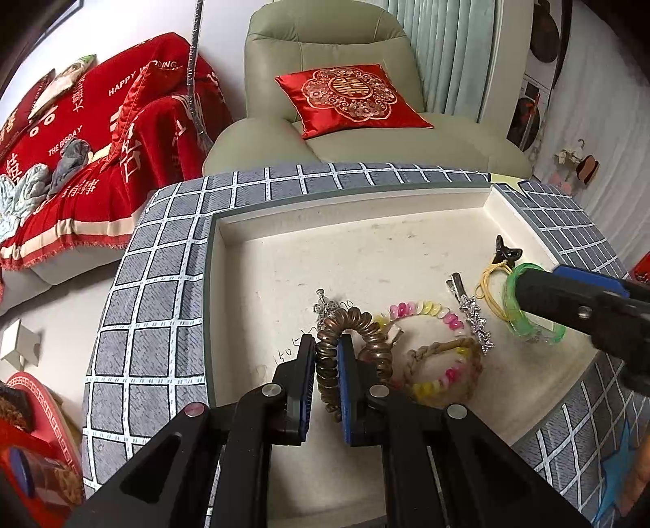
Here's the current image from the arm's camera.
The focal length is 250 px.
What is the depth value of point <276, 283> in centimeters?

18

What is the depth value of point <136, 256> in centimeters?

19

What is the depth value of point <295, 68> in centimeters?

70

